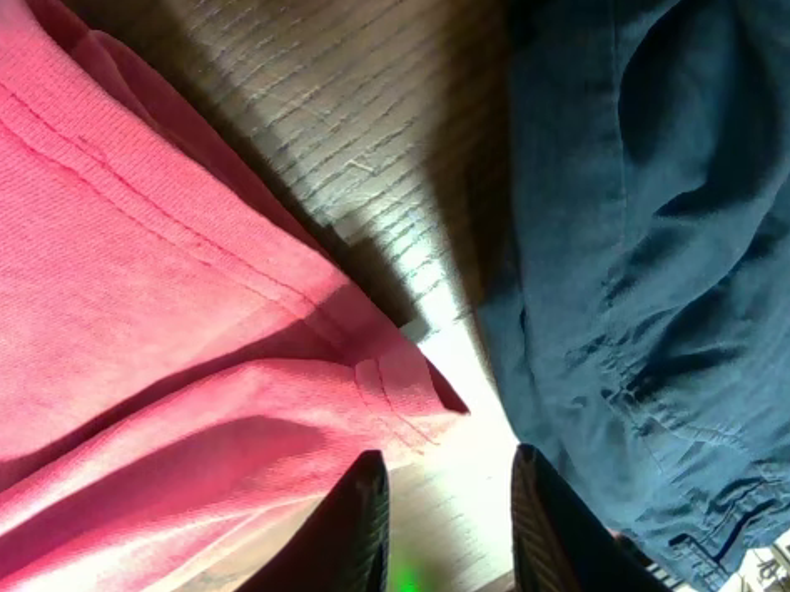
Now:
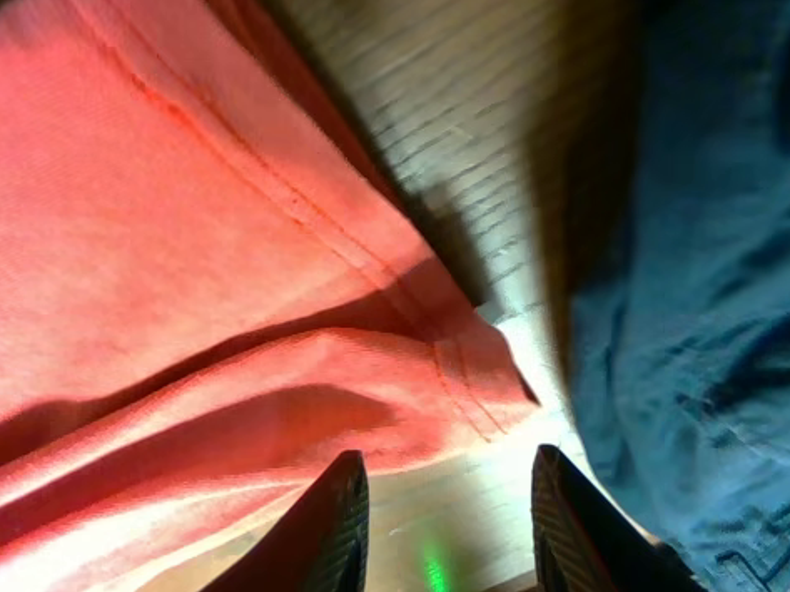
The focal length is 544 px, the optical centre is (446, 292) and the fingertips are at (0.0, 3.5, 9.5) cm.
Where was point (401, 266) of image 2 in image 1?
[318, 295]
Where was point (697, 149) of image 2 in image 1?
[561, 166]
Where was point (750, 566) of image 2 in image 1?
[702, 546]
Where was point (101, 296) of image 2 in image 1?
[17, 353]
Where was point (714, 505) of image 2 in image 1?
[656, 492]
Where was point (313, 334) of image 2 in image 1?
[240, 369]
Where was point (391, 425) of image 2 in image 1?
[325, 448]
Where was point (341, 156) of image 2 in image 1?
[238, 199]
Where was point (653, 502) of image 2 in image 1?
[594, 495]
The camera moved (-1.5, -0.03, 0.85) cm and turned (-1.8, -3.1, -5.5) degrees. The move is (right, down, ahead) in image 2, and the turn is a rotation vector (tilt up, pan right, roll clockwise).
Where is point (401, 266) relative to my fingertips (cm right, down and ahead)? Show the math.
In image 1: (318, 295)
Lens distortion: small
With the camera's turn undone = (318, 295) rotated by (1.8, 3.1, 5.5) degrees = (350, 267)
Shift in x = 350 - 401 = -51 px
Pixels from centre = 350 - 446 = -96 px
Depth = (focal length · move right - pixels from centre · move ahead) / shift = (544 · (-1.5) - (-96) · 0.85) / (-51) = (-816 - (-81.6)) / (-51) = -734.4 / (-51) = 14.4 cm
Right of the camera = (x - centre x) · depth / focal length = (401 - 446) · 14.4 / 544 = -1.2 cm
Down from the camera = (y - centre y) · depth / focal length = (266 - 292) · 14.4 / 544 = -0.7 cm
Offset = (right, down, depth) - fingertips = (-1.2, -0.7, 14.4) - (0.0, 3.5, 9.5) = (-1.2, -4.2, 4.9) cm
Between the fingers? no
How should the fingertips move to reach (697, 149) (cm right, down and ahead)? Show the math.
In image 1: (561, 166)
Lens distortion: small
With the camera's turn undone = (561, 166) rotated by (1.8, 3.1, 5.5) degrees = (606, 159)
Shift in x = 606 - 697 = -91 px
Pixels from centre = 606 - 446 = 160 px
Depth = (focal length · move right - pixels from centre · move ahead) / shift = (544 · (-1.5) - 160 · 0.85) / (-91) = (-816 - 136) / (-91) = -952 / (-91) = 10.5 cm
Right of the camera = (x - centre x) · depth / focal length = (697 - 446) · 10.5 / 544 = 4.8 cm
Down from the camera = (y - centre y) · depth / focal length = (149 - 292) · 10.5 / 544 = -2.8 cm
Offset = (right, down, depth) - fingertips = (4.8, -2.8, 10.5) - (0.0, 3.5, 9.5) = (4.8, -6.3, 1.0) cm
Between the fingers? no
